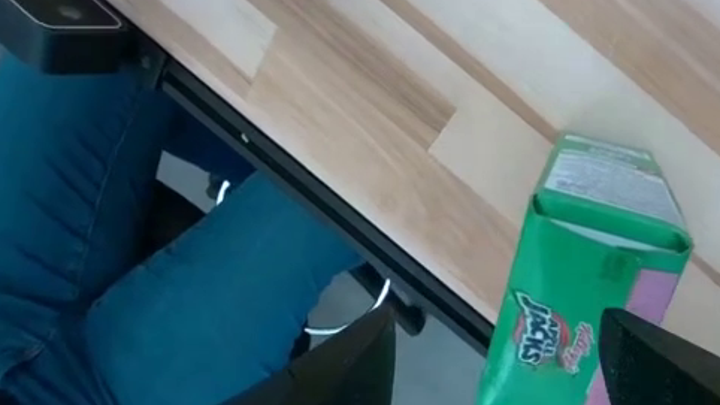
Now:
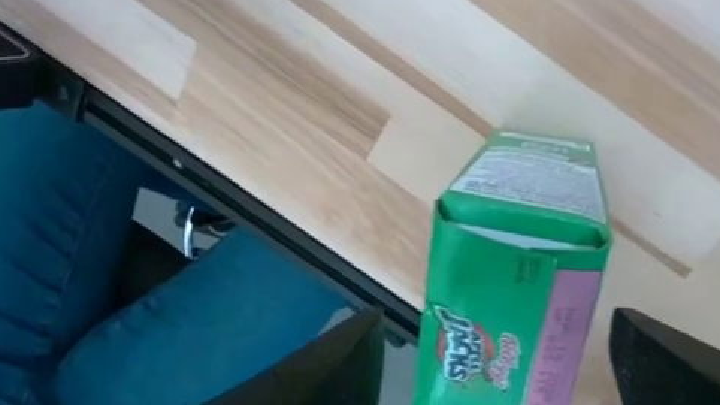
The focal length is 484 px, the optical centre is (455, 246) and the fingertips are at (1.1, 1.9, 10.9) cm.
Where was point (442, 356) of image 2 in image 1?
[519, 339]
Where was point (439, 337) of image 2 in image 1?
[519, 321]
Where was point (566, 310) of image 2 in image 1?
[643, 306]
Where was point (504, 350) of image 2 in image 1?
[579, 338]
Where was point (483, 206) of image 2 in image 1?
[574, 205]
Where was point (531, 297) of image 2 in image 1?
[611, 291]
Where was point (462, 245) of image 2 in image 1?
[551, 239]
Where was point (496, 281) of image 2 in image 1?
[580, 274]
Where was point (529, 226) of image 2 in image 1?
[616, 226]
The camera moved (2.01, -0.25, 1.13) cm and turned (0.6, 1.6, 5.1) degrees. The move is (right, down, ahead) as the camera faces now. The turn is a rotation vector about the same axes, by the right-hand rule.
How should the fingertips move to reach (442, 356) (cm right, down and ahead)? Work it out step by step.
In image 1: (519, 339)
Lens distortion: small
Without the rotation = (519, 339) rotated by (-0.6, -1.6, -5.1) degrees = (514, 338)
Disparity in x = 514 - 442 = 72 px
Pixels from centre = 514 - 455 = 59 px
Depth = (focal length * move right - pixels from centre * move ahead) / disparity = (484 * 2.01 - 59 * 1.13) / 72 = (972.84 - 66.67) / 72 = 906.17 / 72 = 12.6 cm
Right of the camera = (x - centre x) * depth / focal length = (442 - 455) * 12.6 / 484 = -0.3 cm
Down from the camera = (y - centre y) * depth / focal length = (356 - 246) * 12.6 / 484 = 2.9 cm
From the fingertips = (right, down, depth) - fingertips = (-0.3, 2.9, 12.6) - (1.1, 1.9, 10.9) = (-1.4, 1.0, 1.7) cm
Is that point where the fingertips would close? maybe
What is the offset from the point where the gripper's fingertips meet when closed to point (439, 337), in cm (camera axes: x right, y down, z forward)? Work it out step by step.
In image 1: (519, 321)
Lens distortion: small
Without the rotation = (519, 321) rotated by (-0.6, -1.6, -5.1) degrees = (512, 321)
Disparity in x = 512 - 439 = 73 px
Pixels from centre = 512 - 455 = 57 px
Depth = (focal length * move right - pixels from centre * move ahead) / disparity = (484 * 2.01 - 57 * 1.13) / 73 = (972.84 - 64.41) / 73 = 908.43 / 73 = 12.4 cm
Right of the camera = (x - centre x) * depth / focal length = (439 - 455) * 12.4 / 484 = -0.4 cm
Down from the camera = (y - centre y) * depth / focal length = (337 - 246) * 12.4 / 484 = 2.3 cm
From the fingertips = (right, down, depth) - fingertips = (-0.4, 2.3, 12.4) - (1.1, 1.9, 10.9) = (-1.5, 0.4, 1.5) cm
Is that point where the fingertips would close? maybe
